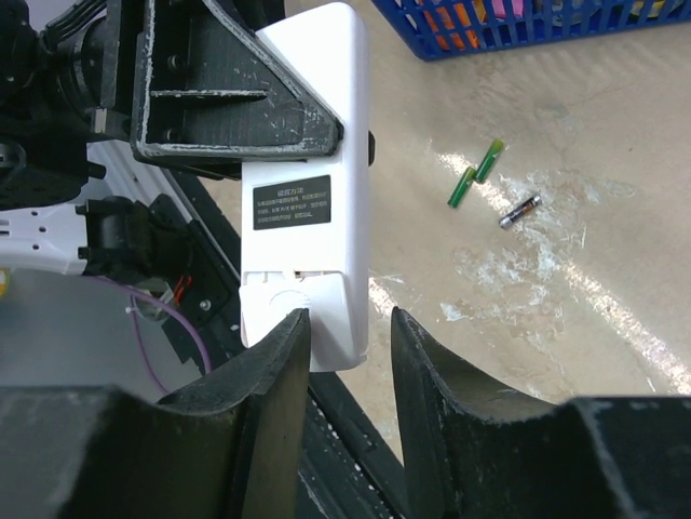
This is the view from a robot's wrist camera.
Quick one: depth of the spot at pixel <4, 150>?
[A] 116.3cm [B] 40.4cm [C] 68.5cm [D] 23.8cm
[D]
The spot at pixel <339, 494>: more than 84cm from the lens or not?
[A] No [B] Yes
[A]
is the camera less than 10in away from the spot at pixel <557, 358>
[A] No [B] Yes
[A]
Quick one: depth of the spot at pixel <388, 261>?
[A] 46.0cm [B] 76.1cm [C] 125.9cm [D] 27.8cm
[A]
